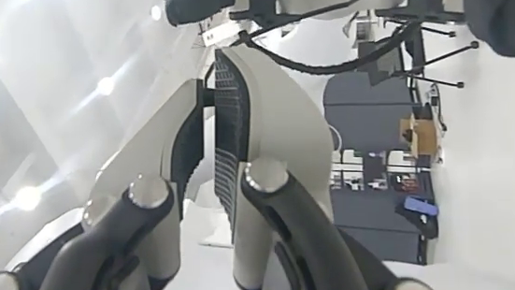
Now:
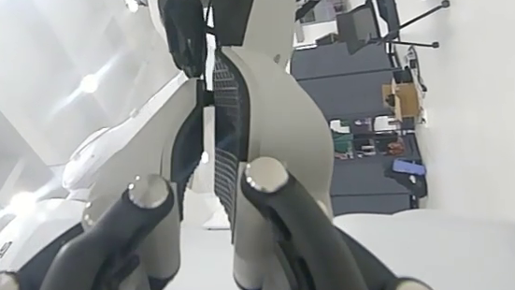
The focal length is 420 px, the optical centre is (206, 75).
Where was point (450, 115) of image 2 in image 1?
[469, 158]
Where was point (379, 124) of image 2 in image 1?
[394, 159]
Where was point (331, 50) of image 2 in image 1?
[351, 79]
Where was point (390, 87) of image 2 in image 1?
[408, 122]
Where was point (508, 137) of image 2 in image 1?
out of view
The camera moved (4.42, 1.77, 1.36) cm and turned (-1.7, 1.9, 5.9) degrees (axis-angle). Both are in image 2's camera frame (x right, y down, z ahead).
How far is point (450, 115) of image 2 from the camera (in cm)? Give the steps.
Same point in image 1: (469, 158)
Lens distortion: small
Corrected for the turn = (469, 158) rotated by (1.7, -1.9, -5.9) degrees = (455, 118)
Shift in x = 455 - 450 = 5 px, too small to triangulate
Depth ≈ 327.5 cm
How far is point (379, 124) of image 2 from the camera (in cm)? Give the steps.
Same point in image 1: (394, 159)
Lens distortion: small
Corrected for the turn = (394, 159) rotated by (1.7, -1.9, -5.9) degrees = (384, 126)
Shift in x = 384 - 379 = 5 px, too small to triangulate
Depth ≈ 440.1 cm
